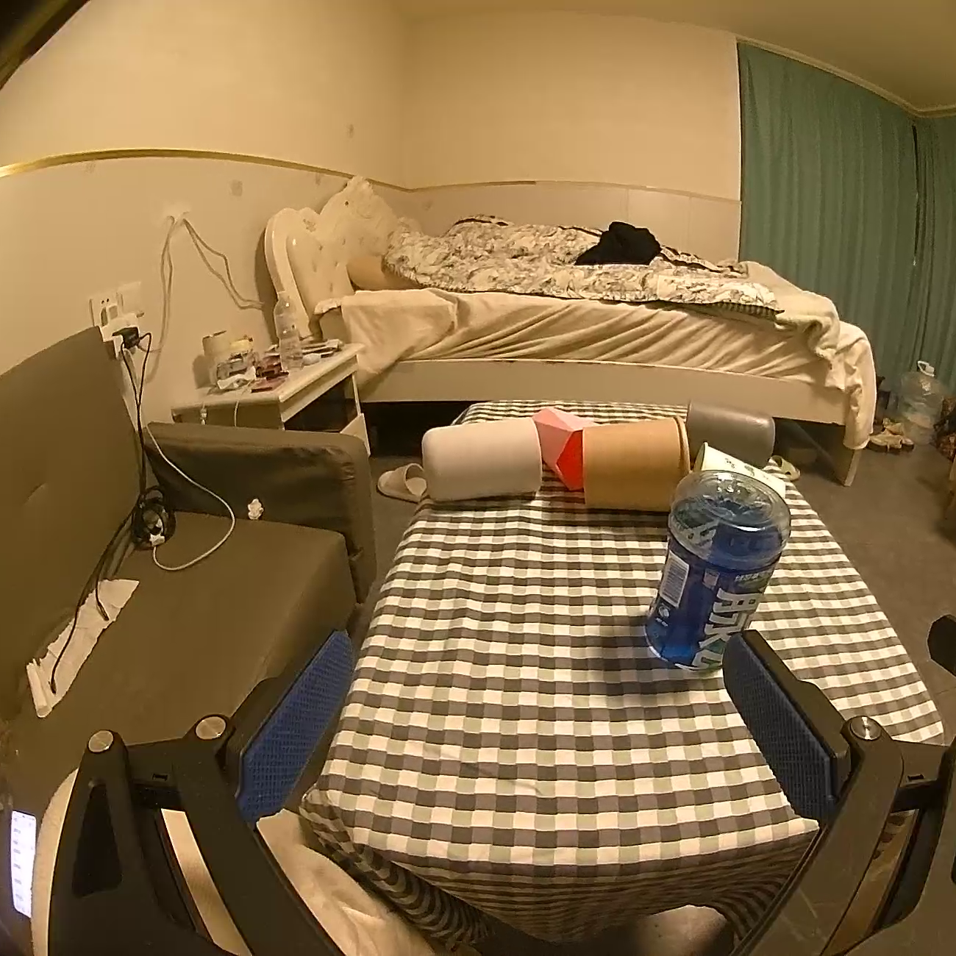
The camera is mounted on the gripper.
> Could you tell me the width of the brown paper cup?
My estimate is 87 mm.
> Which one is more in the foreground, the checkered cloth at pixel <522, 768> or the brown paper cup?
Looks like the checkered cloth.
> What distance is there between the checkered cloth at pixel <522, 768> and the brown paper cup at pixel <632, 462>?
They're about 245 mm apart.
